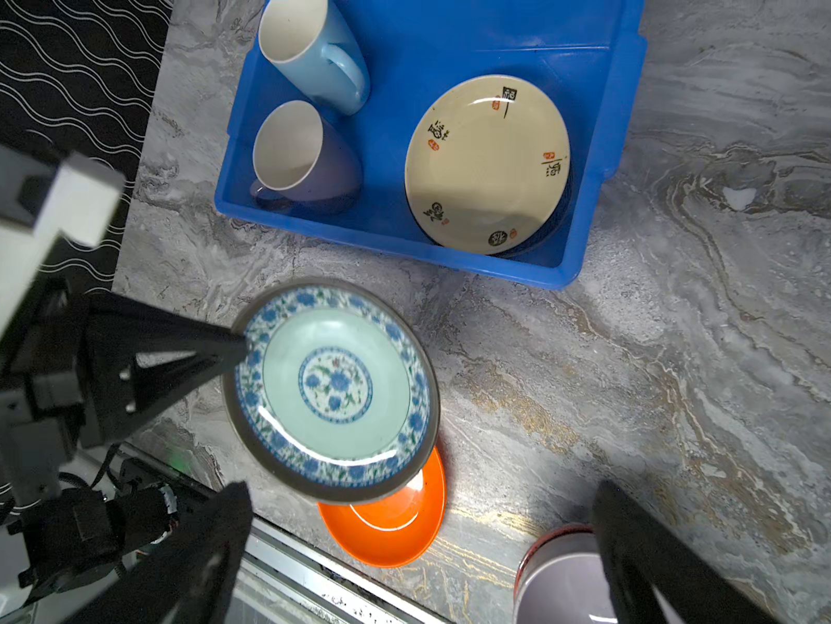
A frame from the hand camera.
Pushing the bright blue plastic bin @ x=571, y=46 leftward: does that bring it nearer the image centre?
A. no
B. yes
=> B
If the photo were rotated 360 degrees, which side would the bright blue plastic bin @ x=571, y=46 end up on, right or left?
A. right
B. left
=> A
